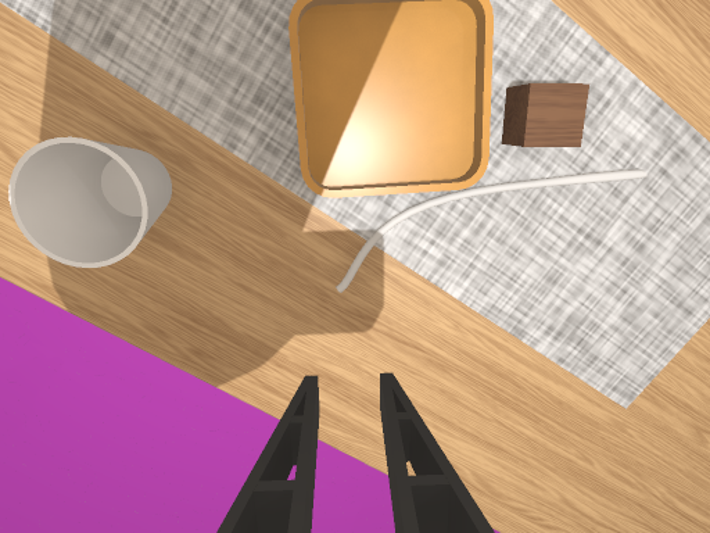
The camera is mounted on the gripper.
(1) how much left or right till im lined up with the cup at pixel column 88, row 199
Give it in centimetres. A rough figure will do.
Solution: 18 centimetres left
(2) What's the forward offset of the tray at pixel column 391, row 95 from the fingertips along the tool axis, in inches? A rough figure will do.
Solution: 8 inches
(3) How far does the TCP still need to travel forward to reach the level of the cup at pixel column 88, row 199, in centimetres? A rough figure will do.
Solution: 18 centimetres
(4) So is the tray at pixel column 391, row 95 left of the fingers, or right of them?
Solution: right
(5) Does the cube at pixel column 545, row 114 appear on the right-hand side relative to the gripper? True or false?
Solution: true
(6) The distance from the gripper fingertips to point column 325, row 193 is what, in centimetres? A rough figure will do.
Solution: 19 centimetres
